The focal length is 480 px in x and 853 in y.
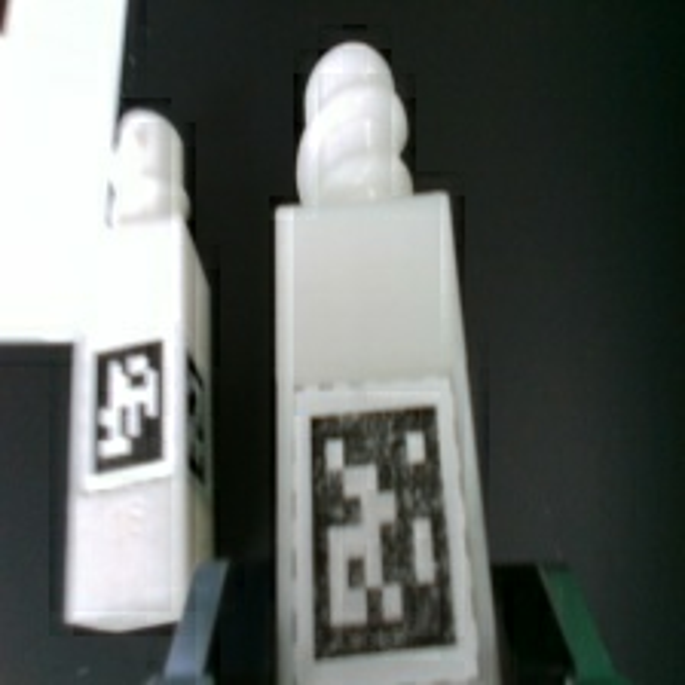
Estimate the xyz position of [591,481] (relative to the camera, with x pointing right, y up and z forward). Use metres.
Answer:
(0.081, -0.027, 0.160)

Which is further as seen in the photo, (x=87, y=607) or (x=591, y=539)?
(x=591, y=539)

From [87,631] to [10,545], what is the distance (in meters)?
0.030

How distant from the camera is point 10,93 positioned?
0.610ft

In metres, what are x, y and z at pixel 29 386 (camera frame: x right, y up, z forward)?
(-0.107, -0.009, 0.163)

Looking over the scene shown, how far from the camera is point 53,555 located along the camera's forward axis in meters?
0.153

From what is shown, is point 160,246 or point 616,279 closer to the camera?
point 160,246

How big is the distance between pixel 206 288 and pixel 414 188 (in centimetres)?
7.8

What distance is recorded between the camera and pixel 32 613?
5.88 inches

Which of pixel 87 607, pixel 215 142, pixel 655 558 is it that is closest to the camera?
pixel 87 607

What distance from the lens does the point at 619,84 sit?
191 millimetres

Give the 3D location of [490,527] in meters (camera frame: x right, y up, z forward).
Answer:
(0.046, -0.035, 0.157)

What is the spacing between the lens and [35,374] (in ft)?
0.538

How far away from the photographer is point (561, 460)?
6.36 inches

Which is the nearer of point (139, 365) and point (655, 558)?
point (139, 365)

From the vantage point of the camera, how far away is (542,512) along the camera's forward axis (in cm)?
15.8

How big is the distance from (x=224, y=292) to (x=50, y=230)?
0.065 meters

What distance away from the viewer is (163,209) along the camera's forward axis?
0.493 feet

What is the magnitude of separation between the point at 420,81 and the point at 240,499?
0.368 ft

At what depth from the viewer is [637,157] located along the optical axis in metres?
0.185

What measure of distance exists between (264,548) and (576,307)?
11.8 cm

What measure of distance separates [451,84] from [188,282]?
109 mm

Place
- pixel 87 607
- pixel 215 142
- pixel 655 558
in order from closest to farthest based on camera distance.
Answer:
1. pixel 87 607
2. pixel 655 558
3. pixel 215 142
